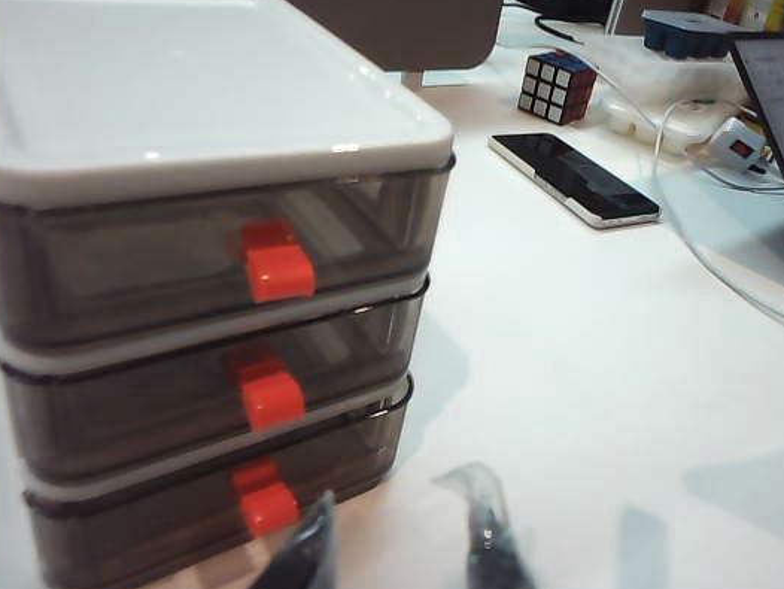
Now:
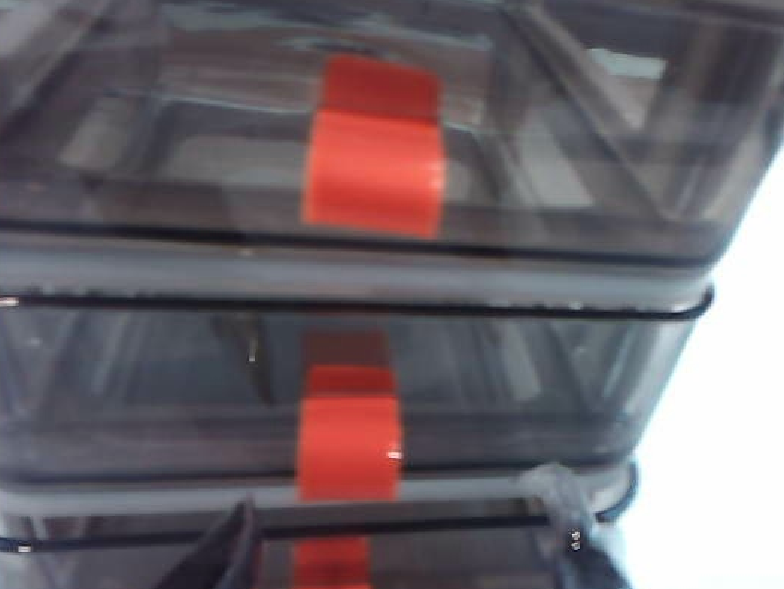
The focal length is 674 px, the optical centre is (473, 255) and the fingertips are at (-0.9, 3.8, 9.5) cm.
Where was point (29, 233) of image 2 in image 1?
[86, 343]
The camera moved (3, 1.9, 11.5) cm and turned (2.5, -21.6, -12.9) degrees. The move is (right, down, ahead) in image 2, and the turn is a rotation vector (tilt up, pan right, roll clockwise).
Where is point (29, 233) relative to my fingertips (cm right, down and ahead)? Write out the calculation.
Match in image 1: (86, 343)
Lens distortion: small
With the camera's turn undone = (86, 343) rotated by (-2.5, 21.6, 12.9) degrees = (361, 309)
Disparity in x = 361 − 29 = 332 px
Pixels from centre = 361 − 473 = -112 px
Depth = (focal length × move right − pixels from centre × move ahead) / disparity = (674 × 3 − (-112) × 11.5) / 332 = (2022 − (-1288)) / 332 = 3310 / 332 = 10.0 cm
Right of the camera = (x − centre x) × depth / focal length = (29 − 473) × 10.0 / 674 = -6.6 cm
Down from the camera = (y − centre y) × depth / focal length = (233 − 255) × 10.0 / 674 = -0.3 cm
Offset = (right, down, depth) − fingertips = (-6.6, -0.3, 10.0) − (-0.9, 3.8, 9.5) = (-5.7, -4.1, 0.5) cm
Between the fingers? no
